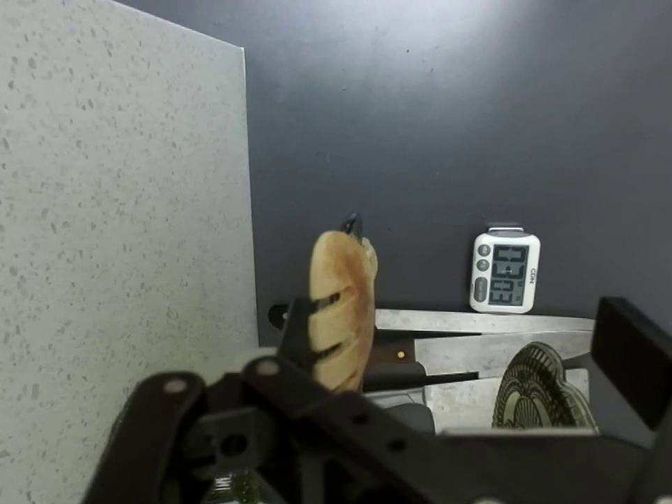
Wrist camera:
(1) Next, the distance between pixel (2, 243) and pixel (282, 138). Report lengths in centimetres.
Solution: Approx. 34 cm
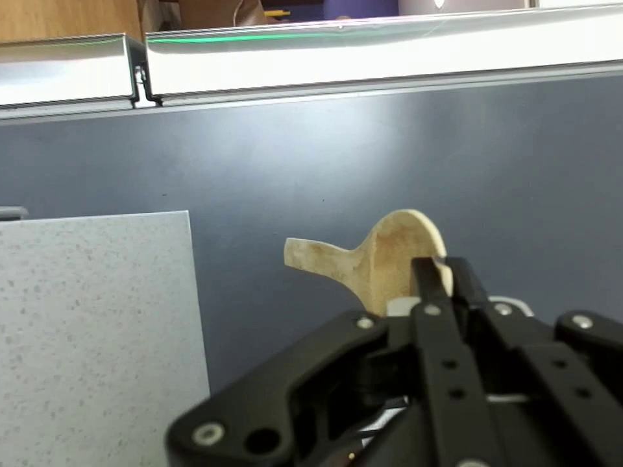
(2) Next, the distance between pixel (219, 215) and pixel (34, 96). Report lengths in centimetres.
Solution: Approx. 24 cm
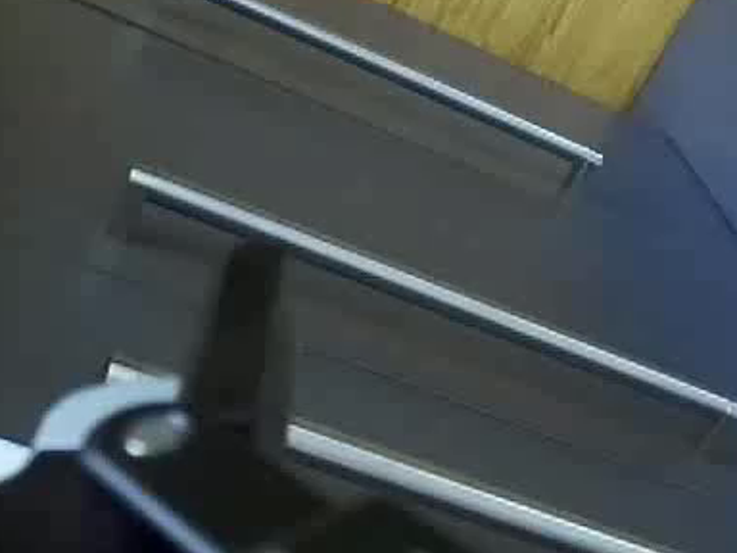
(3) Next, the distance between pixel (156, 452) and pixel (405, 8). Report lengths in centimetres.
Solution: Approx. 120 cm
